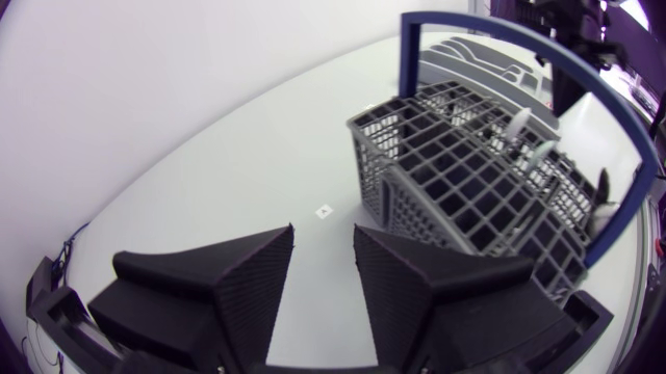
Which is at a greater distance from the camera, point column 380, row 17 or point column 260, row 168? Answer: Point column 380, row 17.
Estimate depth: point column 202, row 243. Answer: 281 mm.
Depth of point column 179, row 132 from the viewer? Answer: 468 mm.
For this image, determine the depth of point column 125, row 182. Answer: 415 mm.
